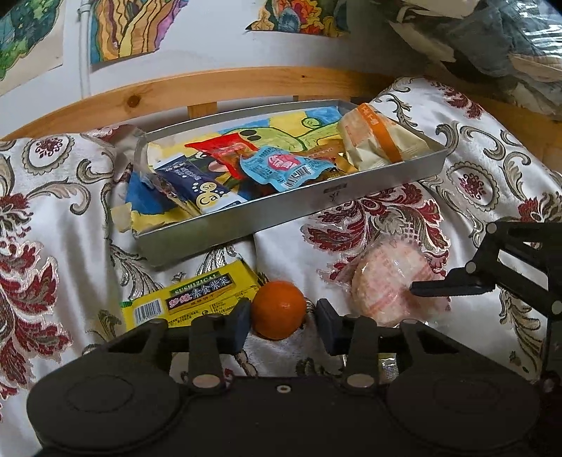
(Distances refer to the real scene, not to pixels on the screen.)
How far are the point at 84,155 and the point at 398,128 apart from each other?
329mm

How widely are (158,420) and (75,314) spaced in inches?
5.45

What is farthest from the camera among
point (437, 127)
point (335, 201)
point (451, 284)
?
point (437, 127)

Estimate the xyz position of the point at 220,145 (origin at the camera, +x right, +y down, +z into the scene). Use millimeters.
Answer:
(-76, -115, 292)

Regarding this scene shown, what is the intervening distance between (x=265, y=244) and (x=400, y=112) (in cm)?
33.8

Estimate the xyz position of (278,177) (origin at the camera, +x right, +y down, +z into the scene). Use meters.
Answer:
(-0.005, -0.055, 0.221)

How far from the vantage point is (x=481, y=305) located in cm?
18.2

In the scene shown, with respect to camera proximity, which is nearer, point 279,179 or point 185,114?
point 279,179

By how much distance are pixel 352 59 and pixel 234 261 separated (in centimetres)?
54.2

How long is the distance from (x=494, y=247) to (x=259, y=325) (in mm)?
148

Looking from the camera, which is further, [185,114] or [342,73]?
[342,73]

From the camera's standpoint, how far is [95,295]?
0.149m

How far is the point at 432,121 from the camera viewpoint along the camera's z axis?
0.333 m

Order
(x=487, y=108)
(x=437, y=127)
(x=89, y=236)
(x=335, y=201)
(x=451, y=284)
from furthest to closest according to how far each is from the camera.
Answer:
(x=487, y=108)
(x=437, y=127)
(x=335, y=201)
(x=89, y=236)
(x=451, y=284)

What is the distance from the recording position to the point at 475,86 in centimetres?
35.8

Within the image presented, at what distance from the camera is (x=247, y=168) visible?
24.7 cm

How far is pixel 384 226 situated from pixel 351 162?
0.255 ft

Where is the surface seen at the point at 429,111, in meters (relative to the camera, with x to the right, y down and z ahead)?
(0.233, -0.212, 0.339)

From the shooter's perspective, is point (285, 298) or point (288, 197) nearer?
point (285, 298)

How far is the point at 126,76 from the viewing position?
0.323 m

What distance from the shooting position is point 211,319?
10.0cm

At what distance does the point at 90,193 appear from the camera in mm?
199

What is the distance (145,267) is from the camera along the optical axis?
0.203 metres
